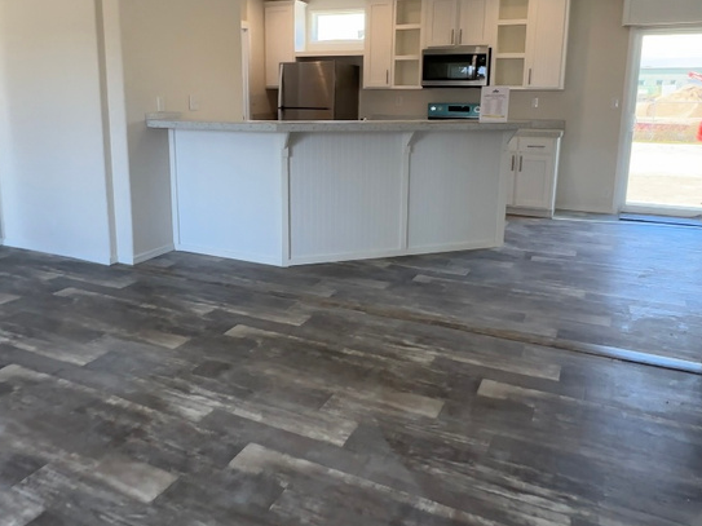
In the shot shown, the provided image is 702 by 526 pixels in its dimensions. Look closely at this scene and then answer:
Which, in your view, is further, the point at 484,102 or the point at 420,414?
the point at 484,102

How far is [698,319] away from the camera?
12.2 feet

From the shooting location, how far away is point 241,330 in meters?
3.41

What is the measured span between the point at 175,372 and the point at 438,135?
2893mm

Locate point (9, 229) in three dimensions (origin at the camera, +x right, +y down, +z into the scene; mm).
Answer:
(-2959, -293, 5079)

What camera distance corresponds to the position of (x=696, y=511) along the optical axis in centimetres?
204

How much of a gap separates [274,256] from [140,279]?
1.01 metres

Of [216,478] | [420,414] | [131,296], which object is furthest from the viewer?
[131,296]

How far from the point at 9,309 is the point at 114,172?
4.37 ft

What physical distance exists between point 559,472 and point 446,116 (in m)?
5.40

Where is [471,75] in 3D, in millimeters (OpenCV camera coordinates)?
(1328, -2099, 6750)

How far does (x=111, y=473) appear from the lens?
6.98 ft

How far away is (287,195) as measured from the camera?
14.8 feet

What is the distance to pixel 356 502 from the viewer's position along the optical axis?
6.64 feet

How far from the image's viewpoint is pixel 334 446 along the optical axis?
2.33 m

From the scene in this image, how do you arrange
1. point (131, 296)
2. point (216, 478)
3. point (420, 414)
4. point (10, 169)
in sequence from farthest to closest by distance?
point (10, 169) > point (131, 296) > point (420, 414) > point (216, 478)

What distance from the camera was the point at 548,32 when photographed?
6521 millimetres

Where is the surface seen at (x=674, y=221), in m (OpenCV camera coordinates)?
(3.38, -0.45, 6.57)

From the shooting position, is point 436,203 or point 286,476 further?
point 436,203

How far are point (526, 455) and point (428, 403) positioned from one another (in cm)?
48

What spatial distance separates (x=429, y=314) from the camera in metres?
3.69

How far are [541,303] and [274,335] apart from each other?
5.68 ft

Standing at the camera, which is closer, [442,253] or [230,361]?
[230,361]
